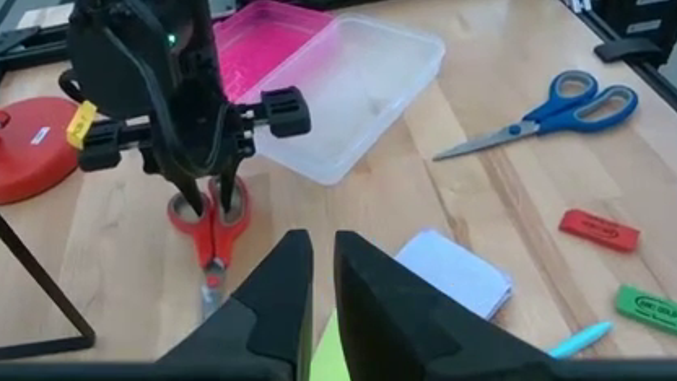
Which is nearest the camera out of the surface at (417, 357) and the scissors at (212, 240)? surface at (417, 357)
